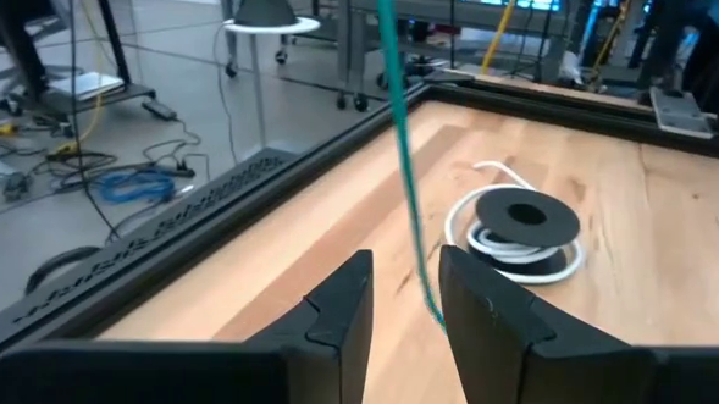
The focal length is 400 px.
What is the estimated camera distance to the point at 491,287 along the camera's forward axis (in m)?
0.078

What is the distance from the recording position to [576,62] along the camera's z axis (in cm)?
208.4

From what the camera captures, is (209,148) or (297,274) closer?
(297,274)

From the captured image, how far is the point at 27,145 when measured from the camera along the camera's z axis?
2.078 m

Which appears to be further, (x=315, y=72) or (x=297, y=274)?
(x=315, y=72)

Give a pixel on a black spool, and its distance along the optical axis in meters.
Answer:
[523, 214], 0.273 meters

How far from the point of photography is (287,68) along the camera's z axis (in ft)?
11.097

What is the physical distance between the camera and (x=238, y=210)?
0.933ft

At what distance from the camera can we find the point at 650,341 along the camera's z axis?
21.6 cm

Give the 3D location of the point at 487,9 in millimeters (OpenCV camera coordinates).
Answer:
(599, -900, 1810)

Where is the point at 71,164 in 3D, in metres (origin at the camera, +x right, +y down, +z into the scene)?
(-1.388, -0.182, 1.928)

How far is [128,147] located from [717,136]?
233.2 centimetres

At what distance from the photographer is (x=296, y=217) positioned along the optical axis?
0.310m

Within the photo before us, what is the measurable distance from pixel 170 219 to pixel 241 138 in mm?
1688

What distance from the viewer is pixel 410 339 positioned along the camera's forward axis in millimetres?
216

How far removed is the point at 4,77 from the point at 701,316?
3.486m

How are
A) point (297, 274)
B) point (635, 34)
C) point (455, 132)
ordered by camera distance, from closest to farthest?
point (297, 274), point (455, 132), point (635, 34)

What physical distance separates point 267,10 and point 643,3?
3.375 meters
